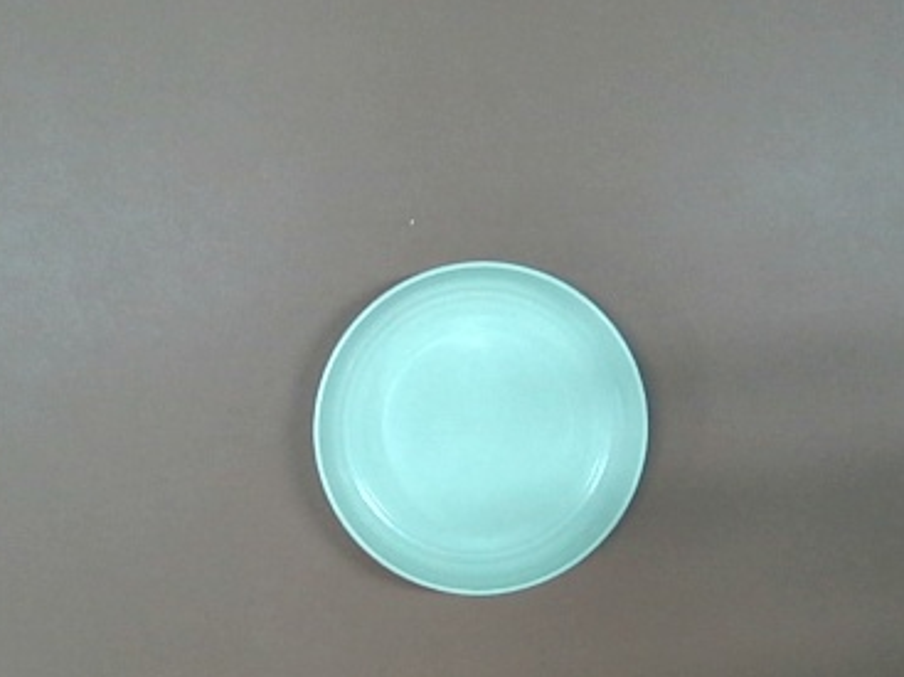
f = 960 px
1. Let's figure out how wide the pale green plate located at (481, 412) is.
Around 182 mm, I'd say.
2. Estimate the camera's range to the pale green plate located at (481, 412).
532 mm, roughly.
